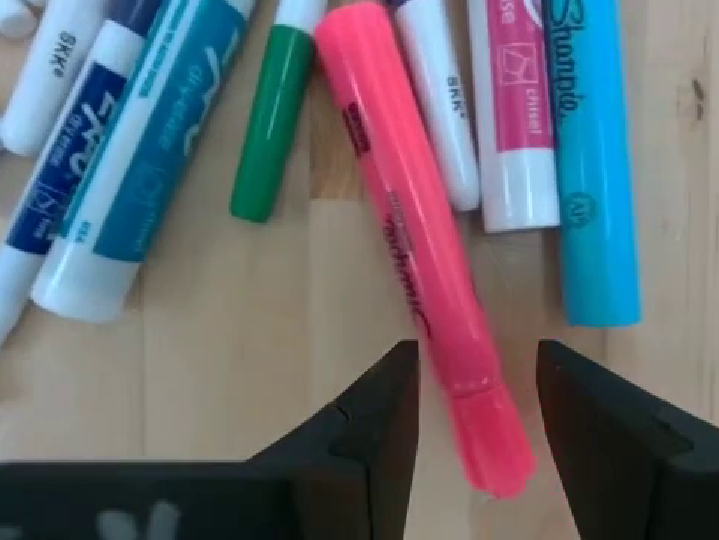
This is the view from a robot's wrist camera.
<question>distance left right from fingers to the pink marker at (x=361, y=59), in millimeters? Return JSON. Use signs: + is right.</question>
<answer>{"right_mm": -26}</answer>
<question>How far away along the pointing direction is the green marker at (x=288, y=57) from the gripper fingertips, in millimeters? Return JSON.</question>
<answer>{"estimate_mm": 29}</answer>
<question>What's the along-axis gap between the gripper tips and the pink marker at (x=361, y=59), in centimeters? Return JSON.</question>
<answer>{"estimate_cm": 2.3}</answer>
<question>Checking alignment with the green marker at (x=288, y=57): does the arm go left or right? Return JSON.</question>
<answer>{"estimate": "left"}</answer>
